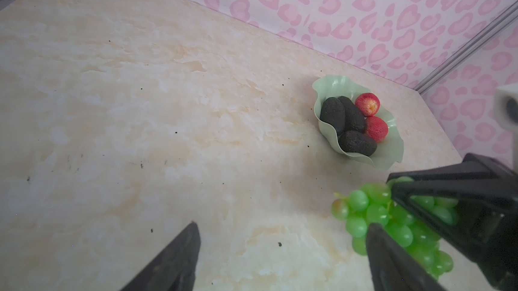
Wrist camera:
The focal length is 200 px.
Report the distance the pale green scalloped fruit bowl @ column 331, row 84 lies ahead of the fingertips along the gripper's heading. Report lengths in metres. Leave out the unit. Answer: 0.391
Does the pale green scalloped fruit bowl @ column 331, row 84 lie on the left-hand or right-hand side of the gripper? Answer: right
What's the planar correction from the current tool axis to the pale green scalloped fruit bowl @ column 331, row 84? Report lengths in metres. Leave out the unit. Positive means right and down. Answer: [0.120, 0.057]
